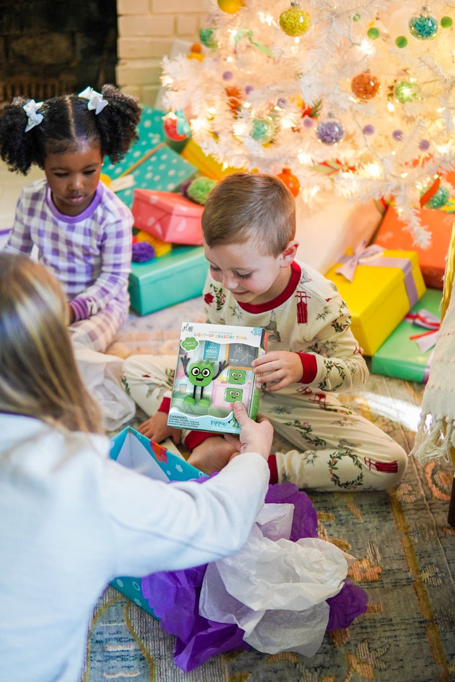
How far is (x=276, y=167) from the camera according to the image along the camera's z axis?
190 centimetres

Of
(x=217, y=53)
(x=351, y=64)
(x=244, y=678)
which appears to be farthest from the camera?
(x=217, y=53)

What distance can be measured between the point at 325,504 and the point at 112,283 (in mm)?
822

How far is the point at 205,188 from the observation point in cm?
205

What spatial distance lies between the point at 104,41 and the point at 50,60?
0.82 feet

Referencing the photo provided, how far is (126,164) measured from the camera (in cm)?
227

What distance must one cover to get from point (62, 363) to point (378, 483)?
0.85 m

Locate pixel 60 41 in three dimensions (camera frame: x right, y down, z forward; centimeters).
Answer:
(-69, -124, 278)

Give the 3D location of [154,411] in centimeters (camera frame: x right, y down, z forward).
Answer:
(-17, 16, 156)

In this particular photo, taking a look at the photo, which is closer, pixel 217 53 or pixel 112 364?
pixel 112 364

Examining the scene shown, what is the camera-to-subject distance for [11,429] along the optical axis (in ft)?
2.27

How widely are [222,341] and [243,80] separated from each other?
1.02m

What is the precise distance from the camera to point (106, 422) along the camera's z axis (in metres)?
1.56

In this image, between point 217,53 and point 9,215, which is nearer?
point 217,53

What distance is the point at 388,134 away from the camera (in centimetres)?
183

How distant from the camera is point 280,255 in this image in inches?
49.7

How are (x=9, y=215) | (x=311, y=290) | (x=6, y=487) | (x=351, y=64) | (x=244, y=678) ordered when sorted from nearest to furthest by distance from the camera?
1. (x=6, y=487)
2. (x=244, y=678)
3. (x=311, y=290)
4. (x=351, y=64)
5. (x=9, y=215)

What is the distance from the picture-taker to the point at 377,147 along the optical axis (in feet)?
6.09

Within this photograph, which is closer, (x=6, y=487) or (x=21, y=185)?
(x=6, y=487)

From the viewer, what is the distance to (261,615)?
1011mm

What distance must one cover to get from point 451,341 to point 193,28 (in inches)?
76.6

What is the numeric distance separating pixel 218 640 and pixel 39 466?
0.55m

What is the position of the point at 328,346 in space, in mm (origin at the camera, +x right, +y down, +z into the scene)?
(208, 11, 1369)
